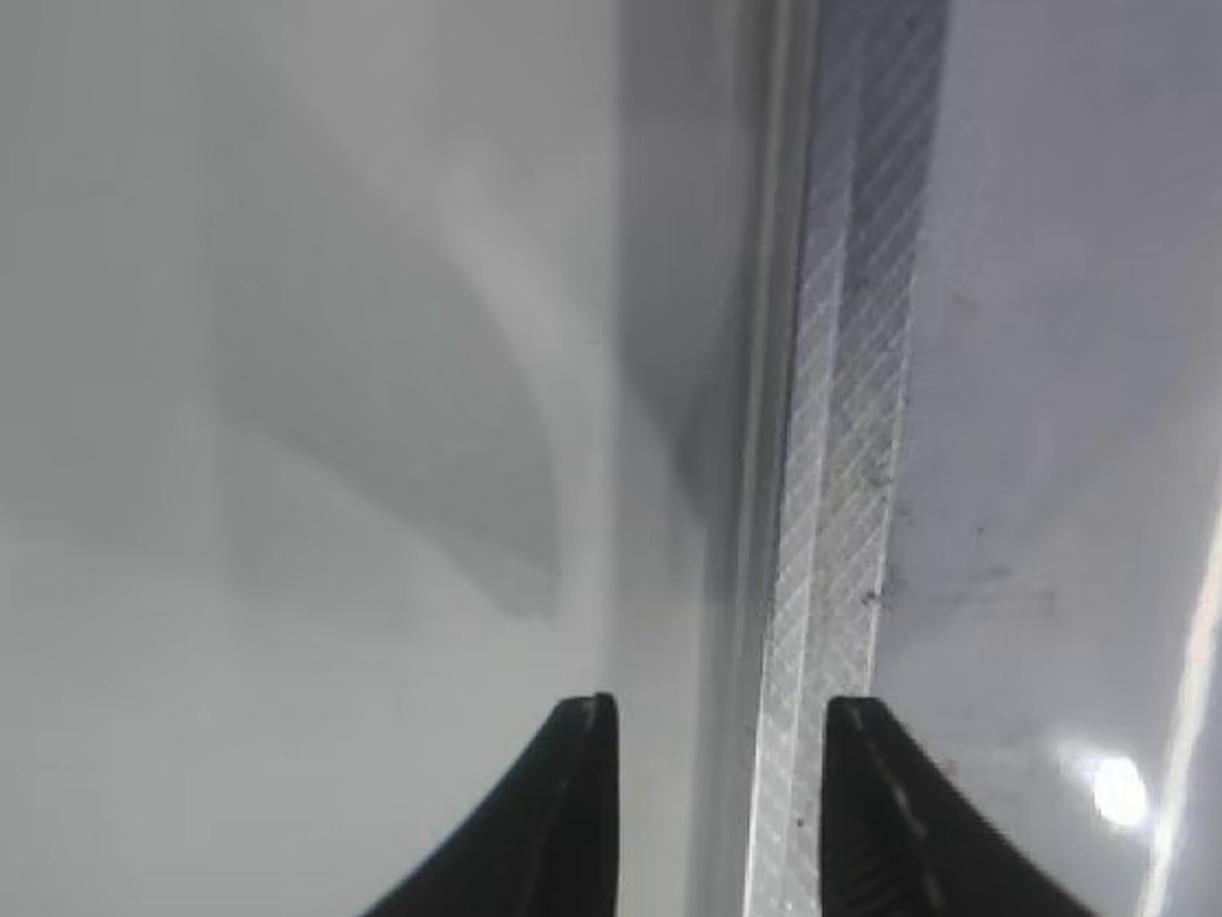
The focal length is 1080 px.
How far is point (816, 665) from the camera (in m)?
0.138
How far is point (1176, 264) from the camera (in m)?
0.133
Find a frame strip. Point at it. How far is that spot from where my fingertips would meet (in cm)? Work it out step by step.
Where the fingertips would meet: pixel (728, 811), depth ≈ 12.0 cm
Frame strip: pixel (845, 440), depth ≈ 12.9 cm
Forward = object depth - fingertip depth = 12.9 - 12.0 = 0.9 cm
Right of the fingertips ≈ 1.4 cm
Down from the fingertips ≈ -4.1 cm
Total distance = √(forward² + right² + down²) = √(0.9² + 1.4² + (-4.1)²) = 4.4 cm
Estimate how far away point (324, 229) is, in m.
0.112
